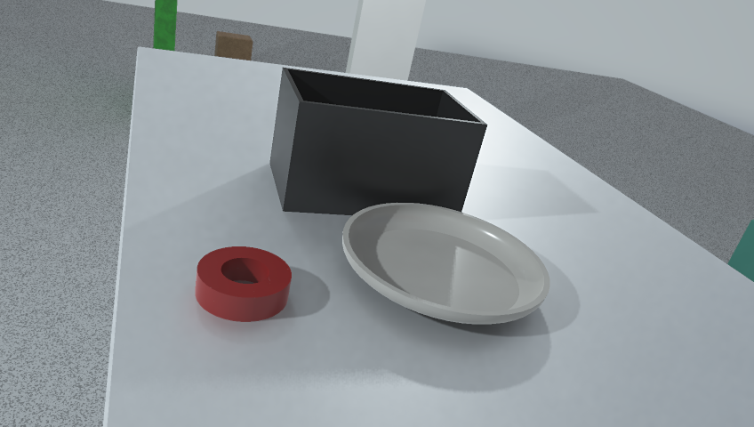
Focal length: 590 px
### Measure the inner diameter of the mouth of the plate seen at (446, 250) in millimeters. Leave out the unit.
160

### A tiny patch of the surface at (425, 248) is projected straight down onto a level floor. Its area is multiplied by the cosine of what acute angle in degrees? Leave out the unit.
0

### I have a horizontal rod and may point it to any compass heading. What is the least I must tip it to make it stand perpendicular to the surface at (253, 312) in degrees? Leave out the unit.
0

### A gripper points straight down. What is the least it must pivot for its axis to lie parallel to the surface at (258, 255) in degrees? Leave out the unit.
88

